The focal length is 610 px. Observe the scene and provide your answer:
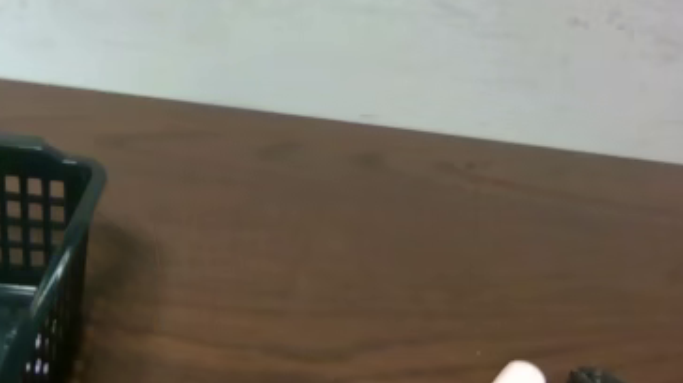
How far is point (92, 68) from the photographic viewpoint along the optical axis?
0.577 m

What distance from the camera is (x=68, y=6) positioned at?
542mm

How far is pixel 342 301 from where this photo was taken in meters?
0.389

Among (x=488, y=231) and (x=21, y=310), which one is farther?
(x=488, y=231)

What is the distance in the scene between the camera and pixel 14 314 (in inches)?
12.53

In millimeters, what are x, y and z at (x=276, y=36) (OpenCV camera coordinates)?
(-63, -148, 578)

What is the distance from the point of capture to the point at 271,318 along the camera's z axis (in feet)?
1.188

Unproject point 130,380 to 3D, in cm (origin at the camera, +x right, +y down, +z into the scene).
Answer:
(-10.8, 9.7, 30.2)

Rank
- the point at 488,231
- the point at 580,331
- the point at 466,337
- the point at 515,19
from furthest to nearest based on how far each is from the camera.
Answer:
the point at 515,19 > the point at 488,231 > the point at 580,331 > the point at 466,337

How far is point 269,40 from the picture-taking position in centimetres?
58.0

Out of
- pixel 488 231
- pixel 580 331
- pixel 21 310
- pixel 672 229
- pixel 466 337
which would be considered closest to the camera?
pixel 21 310

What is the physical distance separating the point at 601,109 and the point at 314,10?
31.2cm

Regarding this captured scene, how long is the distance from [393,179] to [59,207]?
300 millimetres

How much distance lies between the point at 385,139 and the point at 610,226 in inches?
8.33

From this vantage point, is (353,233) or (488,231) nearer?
(353,233)

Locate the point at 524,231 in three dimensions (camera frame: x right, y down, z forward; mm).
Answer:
(144, 32, 507)

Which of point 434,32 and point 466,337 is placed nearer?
point 466,337

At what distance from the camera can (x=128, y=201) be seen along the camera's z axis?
17.28 inches

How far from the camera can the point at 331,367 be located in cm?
33.9

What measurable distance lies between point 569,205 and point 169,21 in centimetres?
40.0

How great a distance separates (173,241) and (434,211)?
0.710 feet

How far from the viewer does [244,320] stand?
1.173ft

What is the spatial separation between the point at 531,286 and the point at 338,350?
16.4cm
